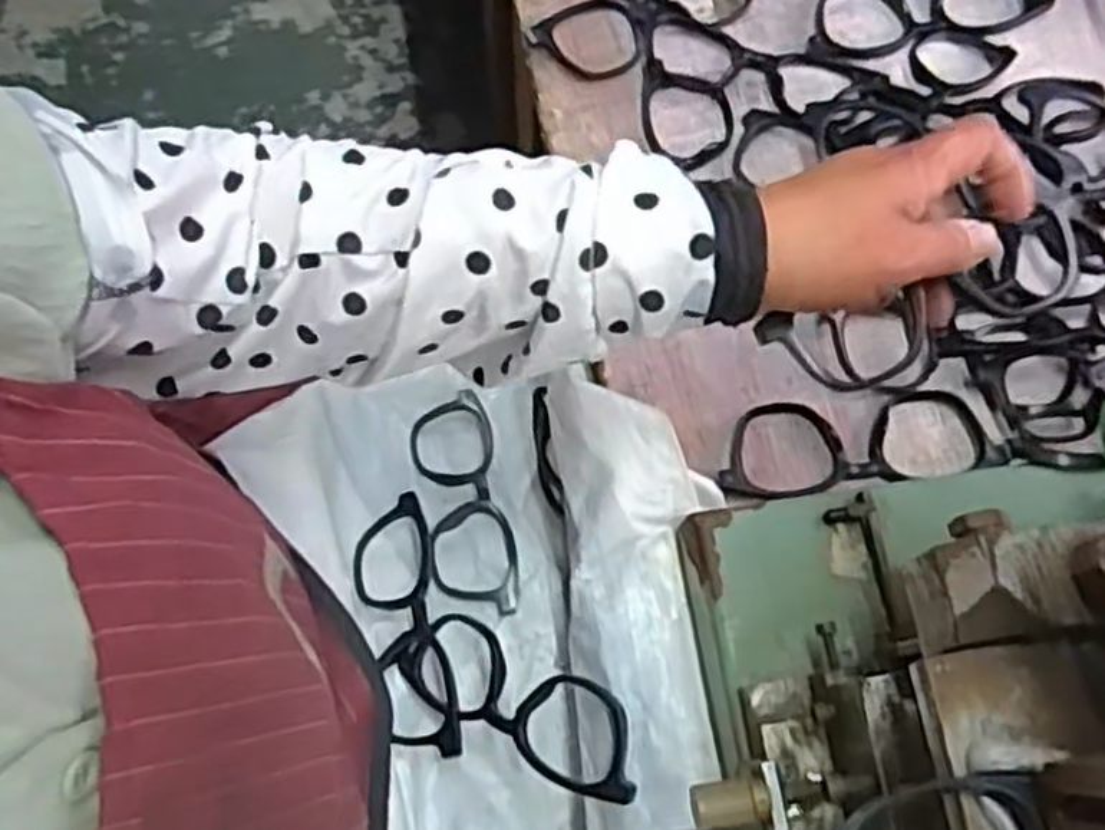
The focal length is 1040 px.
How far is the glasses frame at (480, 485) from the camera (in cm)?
59.2
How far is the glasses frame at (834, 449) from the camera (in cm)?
50.5
